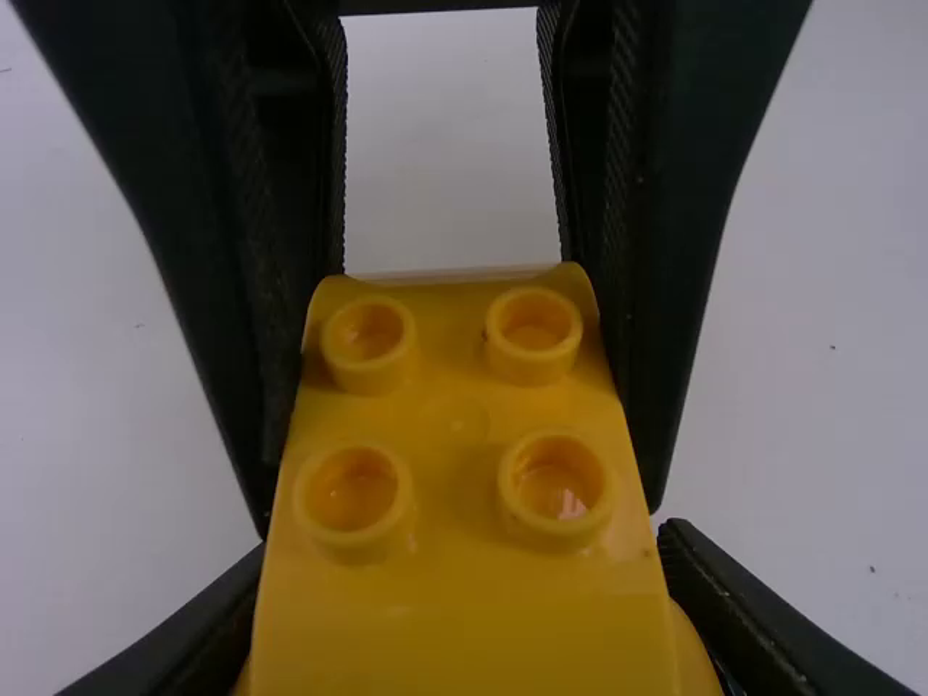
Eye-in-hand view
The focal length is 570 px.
Describe the move, relative to the hand, that would put the fingertips at the studs at (532, 334). Roughly is fine. Reply in plain English. Approximately 0.01 m to the right, 0.05 m up and 0.02 m back.
